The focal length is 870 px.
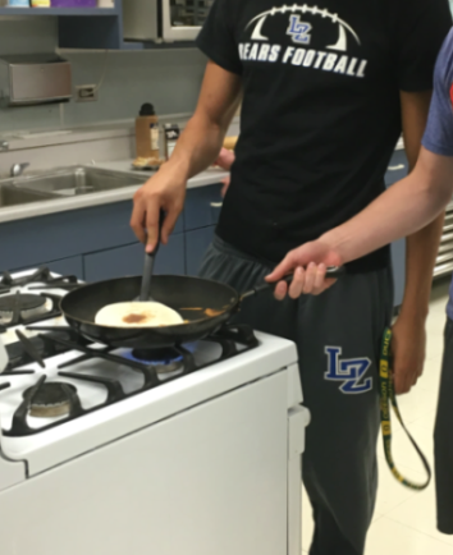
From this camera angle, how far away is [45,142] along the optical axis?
11.3 ft

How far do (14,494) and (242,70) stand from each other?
3.62 ft

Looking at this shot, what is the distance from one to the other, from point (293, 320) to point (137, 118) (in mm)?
2196

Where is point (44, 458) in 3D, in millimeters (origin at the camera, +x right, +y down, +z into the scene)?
(-223, 222, 1080)

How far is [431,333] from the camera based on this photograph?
159 inches

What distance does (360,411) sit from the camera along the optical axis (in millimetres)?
1718

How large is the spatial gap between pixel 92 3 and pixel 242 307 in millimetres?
1892

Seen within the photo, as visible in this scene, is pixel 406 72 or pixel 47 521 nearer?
pixel 47 521

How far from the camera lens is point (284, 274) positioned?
1.50 metres

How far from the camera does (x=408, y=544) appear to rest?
7.91 ft

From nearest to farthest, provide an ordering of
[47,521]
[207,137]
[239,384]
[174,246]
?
[47,521] < [239,384] < [207,137] < [174,246]

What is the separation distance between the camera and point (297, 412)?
144 cm

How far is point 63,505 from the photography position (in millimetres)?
1112

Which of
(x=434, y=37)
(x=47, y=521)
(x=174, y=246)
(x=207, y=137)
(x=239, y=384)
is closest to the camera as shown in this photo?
(x=47, y=521)

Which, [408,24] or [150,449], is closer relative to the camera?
[150,449]

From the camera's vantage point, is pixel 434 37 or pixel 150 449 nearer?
pixel 150 449

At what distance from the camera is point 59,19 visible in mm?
3547

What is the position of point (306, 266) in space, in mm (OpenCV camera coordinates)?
(138, -19, 1505)

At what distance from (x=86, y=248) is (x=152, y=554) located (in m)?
1.83

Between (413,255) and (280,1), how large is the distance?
0.56 metres

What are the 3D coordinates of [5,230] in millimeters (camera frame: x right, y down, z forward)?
(-684, -145, 2739)

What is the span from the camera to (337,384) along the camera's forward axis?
1705mm

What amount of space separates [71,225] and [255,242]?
126 centimetres
